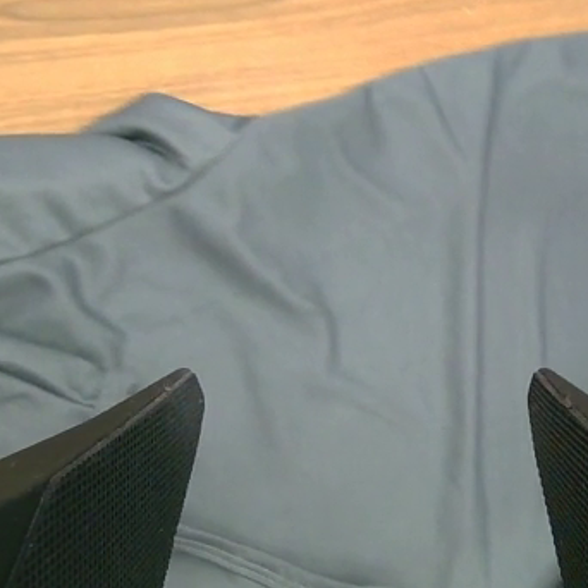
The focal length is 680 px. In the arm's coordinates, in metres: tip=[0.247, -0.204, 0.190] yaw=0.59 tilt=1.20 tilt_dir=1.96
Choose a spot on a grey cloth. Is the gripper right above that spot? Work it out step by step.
Grey cloth: at (363, 262)
Going straight down, the gripper lands at: (198, 438)
Gap right in the image ≈ 0.079 m
Gap up in the image ≈ 0.095 m
Image right, in the arm's axes = (cos(yaw), sin(yaw)) = (cos(0.59), sin(0.59)) = (0.831, 0.556)
Image up, in the arm's axes = (-sin(yaw), cos(yaw)) = (-0.556, 0.831)
Move = gap right × image right + gap up × image up = 0.079 × (0.831, 0.556) + 0.095 × (-0.556, 0.831) = (0.013, 0.123) m
New position = tip + move = (0.247, -0.204) + (0.013, 0.123) = (0.260, -0.081) m
Length of the move = √(0.013² + 0.123²) = 0.124 m
Lined up (within 0.02 m)? 0.124 ≥ 0.02, so no
